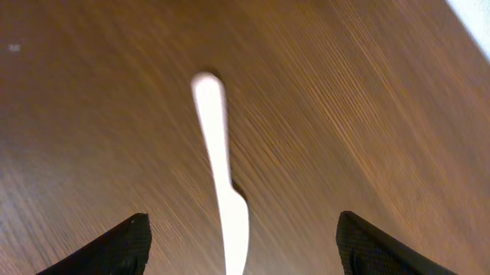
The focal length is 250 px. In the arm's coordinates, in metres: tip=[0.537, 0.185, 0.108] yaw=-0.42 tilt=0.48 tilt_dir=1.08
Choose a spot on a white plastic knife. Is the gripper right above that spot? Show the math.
White plastic knife: pixel (208, 88)
Where the gripper would land: (239, 180)
Offset right in the picture ≈ -0.027 m
Offset up in the picture ≈ 0.077 m
Picture right, in the arm's axes = (cos(yaw), sin(yaw)) = (cos(-0.42), sin(-0.42)) = (0.913, -0.408)
Picture up, in the arm's axes = (-sin(yaw), cos(yaw)) = (0.408, 0.913)
Move = offset right * picture right + offset up * picture up = -0.027 * (0.913, -0.408) + 0.077 * (0.408, 0.913) = (0.007, 0.081) m
Target = tip + move = (0.537, 0.185) + (0.007, 0.081) = (0.544, 0.266) m
Distance to move = sqrt(0.007^2 + 0.081^2) = 0.081 m
Lined up (within 0.02 m)? 0.081 >= 0.02, so no
